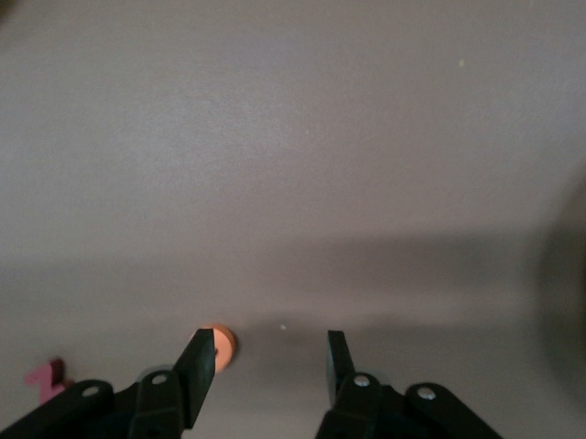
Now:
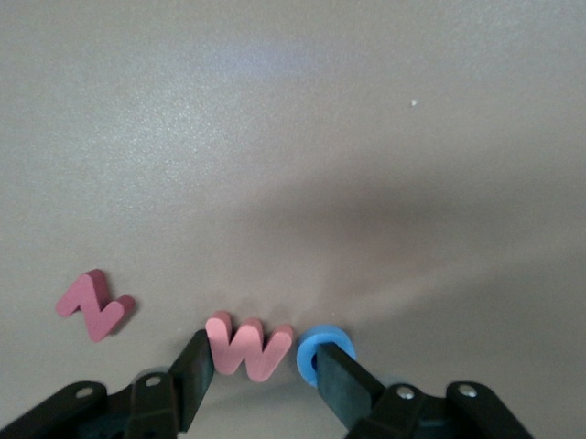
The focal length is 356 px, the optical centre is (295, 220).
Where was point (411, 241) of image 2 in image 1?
[260, 409]
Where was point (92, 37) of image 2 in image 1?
[97, 219]
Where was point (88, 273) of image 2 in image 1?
[50, 363]
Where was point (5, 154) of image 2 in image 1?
[23, 269]
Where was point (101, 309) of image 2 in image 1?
[51, 387]
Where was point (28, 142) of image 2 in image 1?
[40, 267]
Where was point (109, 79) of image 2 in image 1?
[100, 247]
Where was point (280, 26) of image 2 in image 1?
[214, 253]
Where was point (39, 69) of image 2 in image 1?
[60, 226]
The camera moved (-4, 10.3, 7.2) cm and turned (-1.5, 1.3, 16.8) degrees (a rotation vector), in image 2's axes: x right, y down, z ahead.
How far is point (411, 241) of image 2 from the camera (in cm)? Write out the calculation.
Match in image 1: (260, 409)
Lens distortion: small
With the camera's turn undone = (260, 409) rotated by (1.5, -1.3, -16.8) degrees = (307, 401)
Parallax in y = 401 − 241 = 160 px
Pixels from centre = 401 − 220 = 181 px
Depth = (focal length × move down − pixels from centre × move ahead) / parallax = (356 × 10.3 − 181 × 7.2) / 160 = (3666.8 − 1303.2) / 160 = 2363.6 / 160 = 14.8 cm
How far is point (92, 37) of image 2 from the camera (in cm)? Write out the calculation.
Match in image 1: (97, 219)
Lens distortion: small
With the camera's turn undone = (97, 219) rotated by (1.5, -1.3, -16.8) degrees = (94, 269)
Parallax in y = 269 − 37 = 232 px
Pixels from centre = 269 − 220 = 49 px
Depth = (focal length × move down − pixels from centre × move ahead) / parallax = (356 × 10.3 − 49 × 7.2) / 232 = (3666.8 − 352.8) / 232 = 3314 / 232 = 14.3 cm
